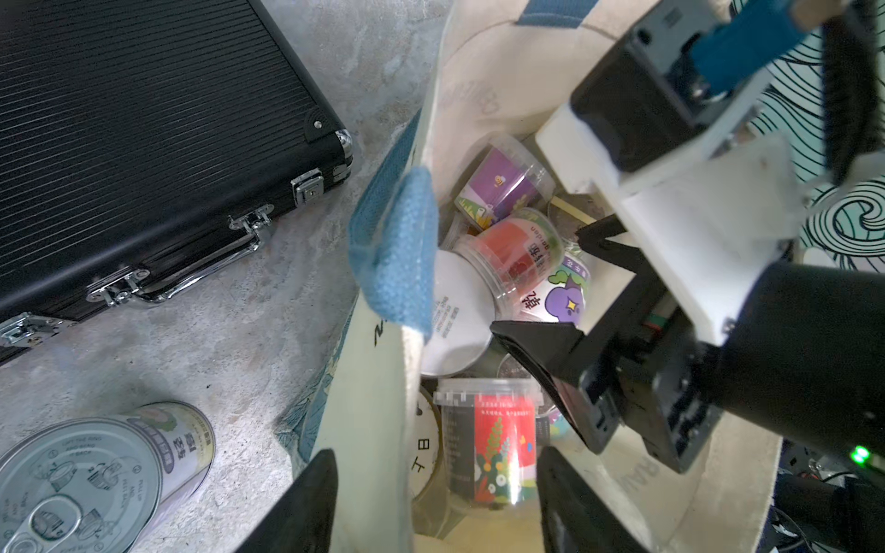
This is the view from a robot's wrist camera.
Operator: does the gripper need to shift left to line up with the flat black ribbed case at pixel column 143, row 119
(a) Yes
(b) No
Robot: a
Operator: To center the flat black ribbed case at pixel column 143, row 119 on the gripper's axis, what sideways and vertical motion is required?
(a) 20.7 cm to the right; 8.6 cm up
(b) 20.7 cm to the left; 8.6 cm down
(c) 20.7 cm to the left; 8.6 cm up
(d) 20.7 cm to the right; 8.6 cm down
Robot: c
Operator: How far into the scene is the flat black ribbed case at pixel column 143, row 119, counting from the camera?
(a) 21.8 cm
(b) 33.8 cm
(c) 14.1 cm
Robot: a
